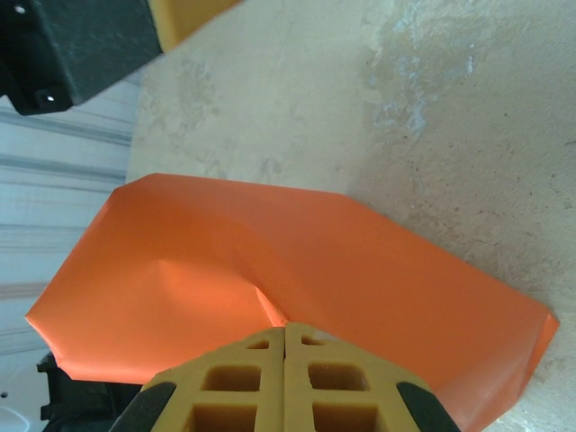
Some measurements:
Between pixel 15,407 and pixel 486,155, the greater distance from the camera belongs to pixel 15,407.
The depth of pixel 427,19 is 23.4 centimeters.
Seen from the camera, pixel 336,386 lies at a depth of 7.4 centimeters.
In this image, the depth of pixel 424,75 is roughly 23.3 centimeters.
distance from pixel 336,386 to pixel 424,75 is roughly 22.0 centimeters
